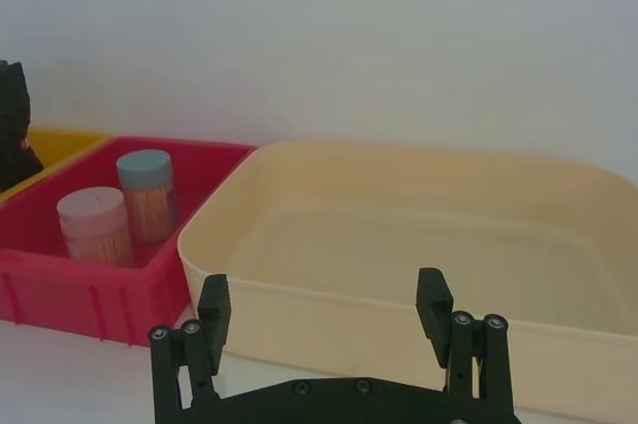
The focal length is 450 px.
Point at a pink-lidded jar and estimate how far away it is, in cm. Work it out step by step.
Pixel: (93, 214)
Opposite edges: (64, 233), (127, 224)
Size in the image = √((127 - 64)² + (233 - 224)²) = 64 px
True size ≈ 4.5 cm
Distance from the camera = focal length × true size / size in the image = 450 × 4.5 / 64 = 31.6 cm
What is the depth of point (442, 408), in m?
0.11
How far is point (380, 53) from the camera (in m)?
0.46
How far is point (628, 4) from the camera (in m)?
0.38
